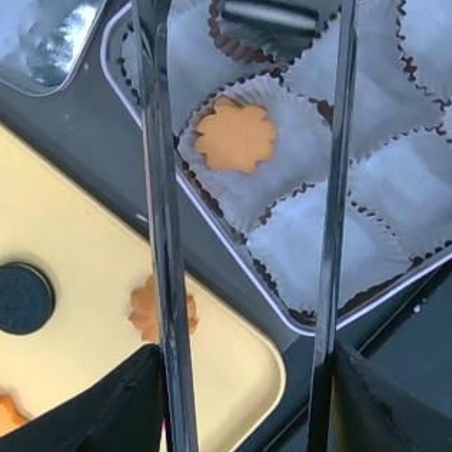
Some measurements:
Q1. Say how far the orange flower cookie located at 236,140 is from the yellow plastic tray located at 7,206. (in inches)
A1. 5.9 inches

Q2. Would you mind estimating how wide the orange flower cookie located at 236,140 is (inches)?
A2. 1.6 inches

